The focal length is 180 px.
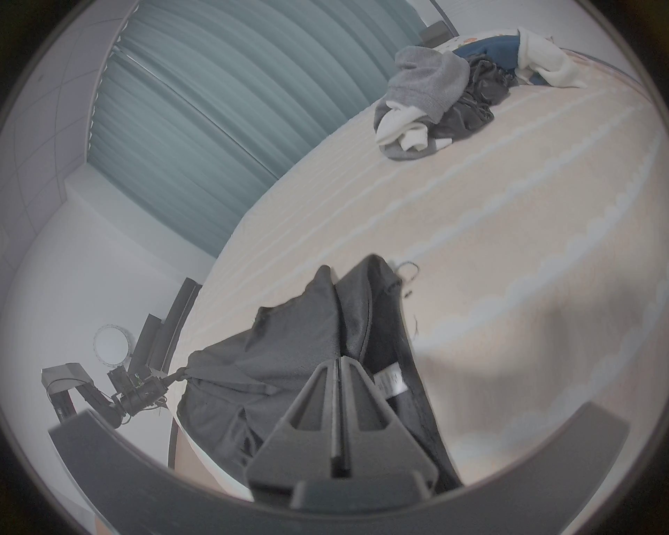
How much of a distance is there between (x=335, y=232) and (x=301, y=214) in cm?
18.4

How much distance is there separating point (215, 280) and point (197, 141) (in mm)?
1410

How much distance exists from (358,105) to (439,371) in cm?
155.6

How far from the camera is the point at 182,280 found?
1.921m

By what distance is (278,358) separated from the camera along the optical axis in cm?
16.5

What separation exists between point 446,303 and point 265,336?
0.675ft

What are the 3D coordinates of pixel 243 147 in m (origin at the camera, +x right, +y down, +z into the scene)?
(-0.768, -1.017, 1.257)

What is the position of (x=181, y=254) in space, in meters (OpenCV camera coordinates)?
(-2.016, -0.181, 1.937)

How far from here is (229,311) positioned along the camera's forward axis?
0.400 m

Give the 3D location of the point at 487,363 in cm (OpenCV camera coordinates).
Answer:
(9.0, 5.7, 7.9)

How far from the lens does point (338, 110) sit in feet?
3.492

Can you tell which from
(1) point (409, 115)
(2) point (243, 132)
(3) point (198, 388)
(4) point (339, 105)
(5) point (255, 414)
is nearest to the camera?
(5) point (255, 414)

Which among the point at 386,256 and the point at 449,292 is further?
the point at 386,256

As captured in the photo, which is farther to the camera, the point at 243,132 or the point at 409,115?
the point at 243,132

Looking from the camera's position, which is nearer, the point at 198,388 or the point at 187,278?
the point at 198,388

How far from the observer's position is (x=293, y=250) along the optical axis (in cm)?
32.6

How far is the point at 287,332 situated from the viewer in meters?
0.191

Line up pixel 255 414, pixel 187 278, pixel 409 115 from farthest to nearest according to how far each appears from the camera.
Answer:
pixel 187 278 > pixel 409 115 > pixel 255 414

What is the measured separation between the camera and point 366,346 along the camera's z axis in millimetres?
122

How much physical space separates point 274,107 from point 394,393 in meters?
1.659

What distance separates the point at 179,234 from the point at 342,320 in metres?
2.762

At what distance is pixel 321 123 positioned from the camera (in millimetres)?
1141

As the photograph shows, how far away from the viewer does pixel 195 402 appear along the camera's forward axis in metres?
0.256
